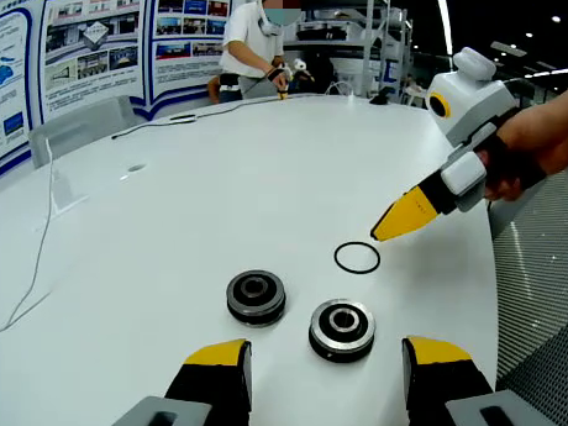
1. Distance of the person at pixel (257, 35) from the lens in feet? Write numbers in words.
four feet
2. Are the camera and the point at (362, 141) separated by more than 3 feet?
no
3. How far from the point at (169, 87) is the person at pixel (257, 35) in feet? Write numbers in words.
four feet
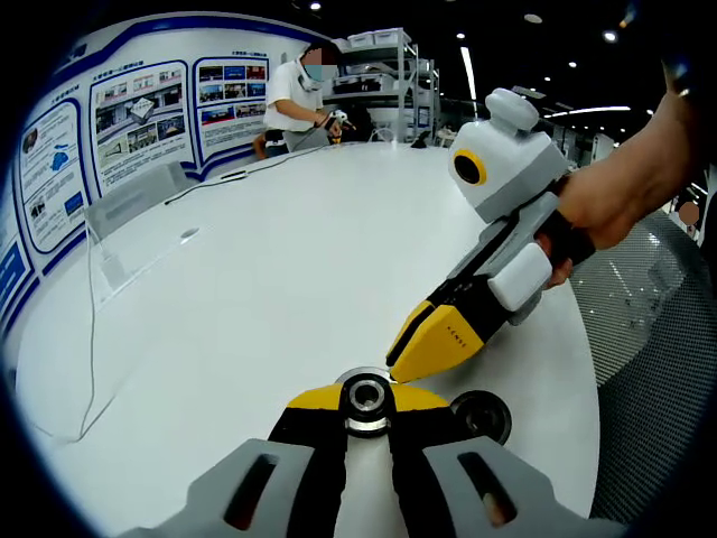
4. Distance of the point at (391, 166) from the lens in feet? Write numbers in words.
two feet
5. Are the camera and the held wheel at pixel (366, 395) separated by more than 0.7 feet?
no
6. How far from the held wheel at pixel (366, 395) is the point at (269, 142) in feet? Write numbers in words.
five feet
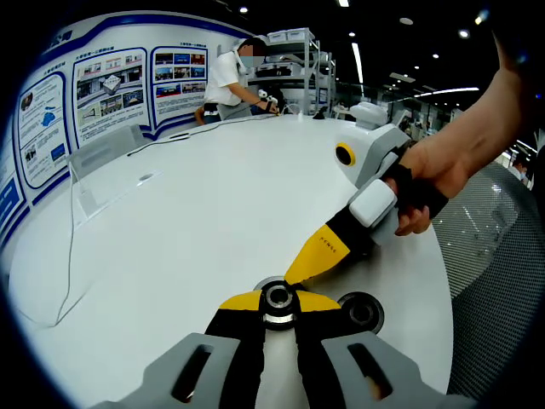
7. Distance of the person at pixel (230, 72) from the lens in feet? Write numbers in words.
four feet
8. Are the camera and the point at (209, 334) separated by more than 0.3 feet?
no
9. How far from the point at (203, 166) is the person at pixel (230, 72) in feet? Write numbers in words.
four feet
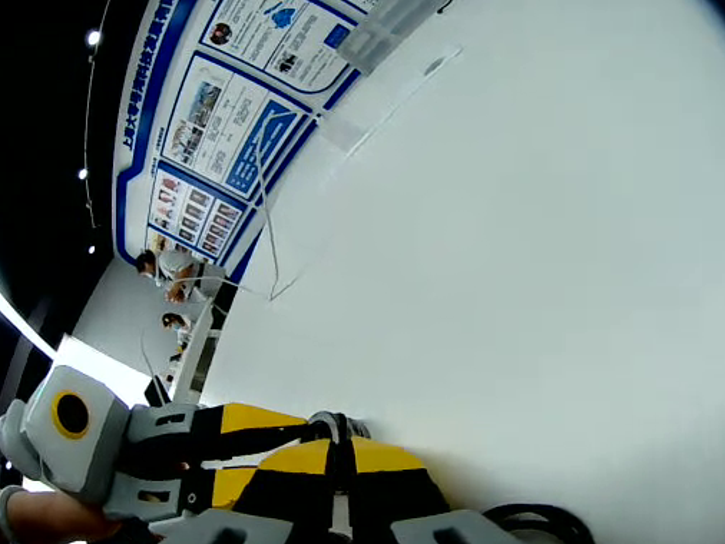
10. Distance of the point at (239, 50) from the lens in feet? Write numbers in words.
five feet
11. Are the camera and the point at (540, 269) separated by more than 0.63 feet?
no
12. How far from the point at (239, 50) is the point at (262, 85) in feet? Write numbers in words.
one foot
